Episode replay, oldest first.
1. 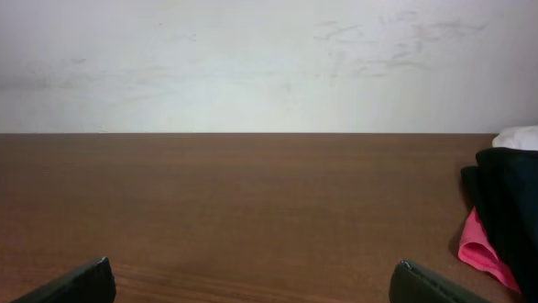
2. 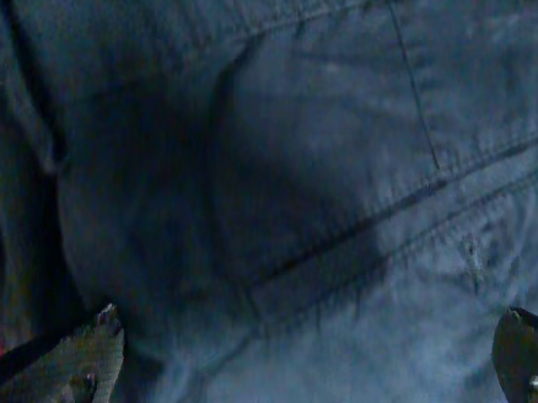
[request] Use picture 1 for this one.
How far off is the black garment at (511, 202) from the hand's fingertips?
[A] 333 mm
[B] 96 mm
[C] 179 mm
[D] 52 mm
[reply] A
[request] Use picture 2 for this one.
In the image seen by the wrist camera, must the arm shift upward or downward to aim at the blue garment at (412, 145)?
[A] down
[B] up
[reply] B
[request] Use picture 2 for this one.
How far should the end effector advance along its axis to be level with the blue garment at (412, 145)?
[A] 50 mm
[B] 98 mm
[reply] A
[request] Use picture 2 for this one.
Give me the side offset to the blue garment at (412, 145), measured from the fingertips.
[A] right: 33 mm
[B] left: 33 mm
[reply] A
